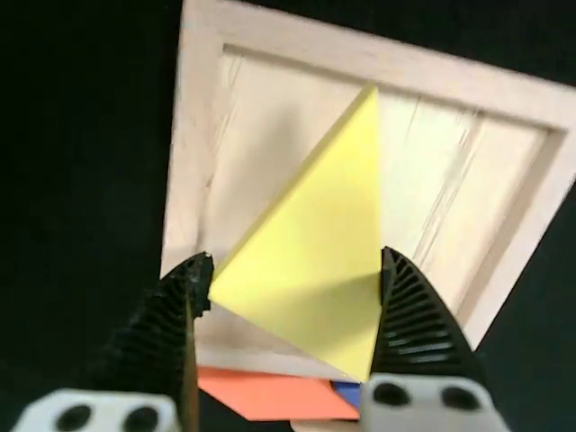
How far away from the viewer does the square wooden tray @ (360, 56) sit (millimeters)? About 117 mm.
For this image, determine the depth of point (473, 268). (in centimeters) About 16.2 cm.
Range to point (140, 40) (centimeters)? About 11.3 cm.
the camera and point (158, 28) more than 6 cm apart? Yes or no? Yes.
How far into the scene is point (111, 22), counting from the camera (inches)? About 4.3 in.
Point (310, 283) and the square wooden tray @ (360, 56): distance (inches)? About 2.6 in.
